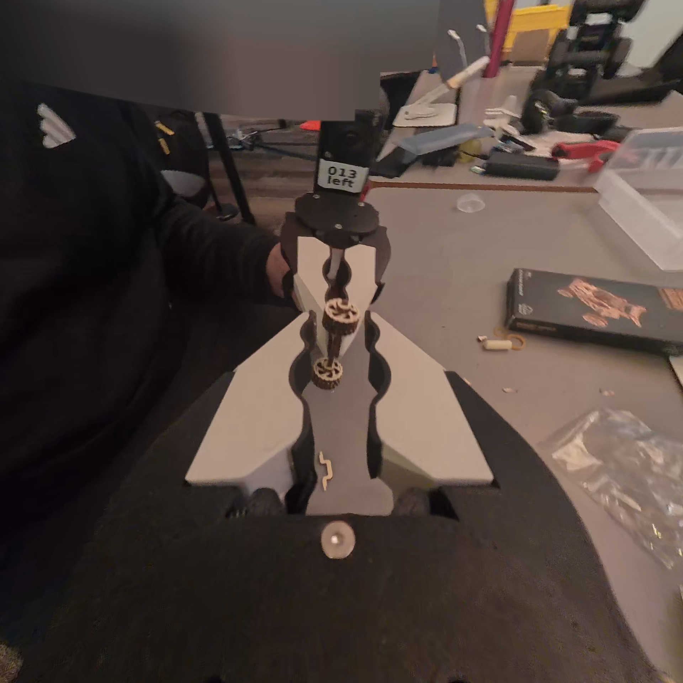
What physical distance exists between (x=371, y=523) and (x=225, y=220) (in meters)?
2.24

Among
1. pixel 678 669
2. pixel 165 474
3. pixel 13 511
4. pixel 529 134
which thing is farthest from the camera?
pixel 529 134

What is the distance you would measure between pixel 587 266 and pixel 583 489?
31.2cm

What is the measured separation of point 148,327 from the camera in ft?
0.94

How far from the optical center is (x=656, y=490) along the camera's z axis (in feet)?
0.71

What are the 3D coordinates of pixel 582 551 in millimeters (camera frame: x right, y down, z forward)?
(44, 38, 52)

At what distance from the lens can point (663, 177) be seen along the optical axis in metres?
0.46

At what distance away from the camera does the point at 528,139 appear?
68.6cm

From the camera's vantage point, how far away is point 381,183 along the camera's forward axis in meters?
0.61

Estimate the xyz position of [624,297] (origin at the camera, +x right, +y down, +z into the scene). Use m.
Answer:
(0.314, -0.049, 0.319)

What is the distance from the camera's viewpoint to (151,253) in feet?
0.99

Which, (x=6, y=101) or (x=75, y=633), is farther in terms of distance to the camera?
(x=6, y=101)

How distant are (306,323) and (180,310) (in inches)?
12.17

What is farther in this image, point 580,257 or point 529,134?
point 529,134

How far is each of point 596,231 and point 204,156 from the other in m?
1.47

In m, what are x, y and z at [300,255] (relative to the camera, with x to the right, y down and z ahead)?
(-0.031, -0.065, 0.216)

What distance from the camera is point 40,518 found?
246mm

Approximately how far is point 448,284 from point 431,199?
25.2 cm

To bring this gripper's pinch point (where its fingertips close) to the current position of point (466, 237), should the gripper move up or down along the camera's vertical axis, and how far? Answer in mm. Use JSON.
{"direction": "up", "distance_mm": 153}

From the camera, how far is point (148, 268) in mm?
296

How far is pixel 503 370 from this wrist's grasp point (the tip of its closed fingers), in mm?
232

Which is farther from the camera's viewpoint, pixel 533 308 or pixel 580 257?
pixel 580 257

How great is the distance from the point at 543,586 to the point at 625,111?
1.20 metres

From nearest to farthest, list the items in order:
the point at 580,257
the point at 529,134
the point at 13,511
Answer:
the point at 13,511
the point at 580,257
the point at 529,134

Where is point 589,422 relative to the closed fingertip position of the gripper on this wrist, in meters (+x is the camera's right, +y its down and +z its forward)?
(0.221, 0.087, 0.103)

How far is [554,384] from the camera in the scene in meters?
0.29

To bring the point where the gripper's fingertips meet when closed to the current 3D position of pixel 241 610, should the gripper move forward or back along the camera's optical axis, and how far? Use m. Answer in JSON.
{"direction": "back", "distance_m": 0.111}
